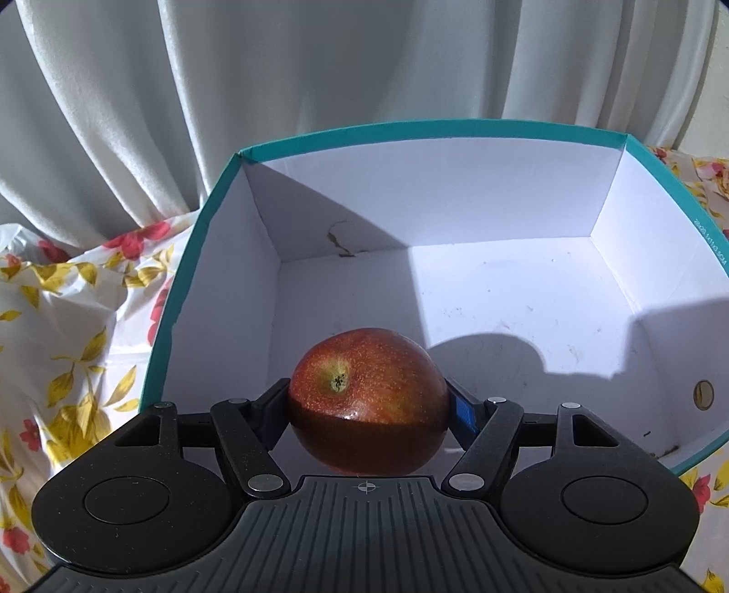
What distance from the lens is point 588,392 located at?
0.597ft

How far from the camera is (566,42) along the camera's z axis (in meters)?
0.243

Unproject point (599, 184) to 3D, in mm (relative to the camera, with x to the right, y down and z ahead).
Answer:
(187, -93, 213)

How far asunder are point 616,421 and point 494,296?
0.417 ft

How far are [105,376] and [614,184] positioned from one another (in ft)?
1.501

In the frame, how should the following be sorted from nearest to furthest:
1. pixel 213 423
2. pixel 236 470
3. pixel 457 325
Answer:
pixel 236 470
pixel 213 423
pixel 457 325

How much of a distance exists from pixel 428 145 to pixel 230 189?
0.125 metres

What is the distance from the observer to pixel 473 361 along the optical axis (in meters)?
0.207

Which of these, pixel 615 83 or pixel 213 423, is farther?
pixel 615 83

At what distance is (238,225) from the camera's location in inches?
7.76

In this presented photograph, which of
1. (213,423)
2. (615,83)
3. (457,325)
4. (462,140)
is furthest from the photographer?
(615,83)

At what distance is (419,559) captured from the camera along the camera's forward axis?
0.042m

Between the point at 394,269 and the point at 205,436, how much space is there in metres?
0.196

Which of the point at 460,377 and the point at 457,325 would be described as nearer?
the point at 460,377

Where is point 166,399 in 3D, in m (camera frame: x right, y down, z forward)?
(-0.074, 0.037, 0.109)

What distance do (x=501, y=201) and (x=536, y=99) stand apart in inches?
8.15

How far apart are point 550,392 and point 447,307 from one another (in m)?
0.092

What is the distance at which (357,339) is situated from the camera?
12.5 cm

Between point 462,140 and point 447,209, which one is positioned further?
point 447,209

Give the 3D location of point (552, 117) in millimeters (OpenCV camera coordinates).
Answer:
(234, -229, 332)

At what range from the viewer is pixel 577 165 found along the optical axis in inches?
7.93

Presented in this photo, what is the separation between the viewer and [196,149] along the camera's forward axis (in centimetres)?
27.2

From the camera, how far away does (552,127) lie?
7.18 inches
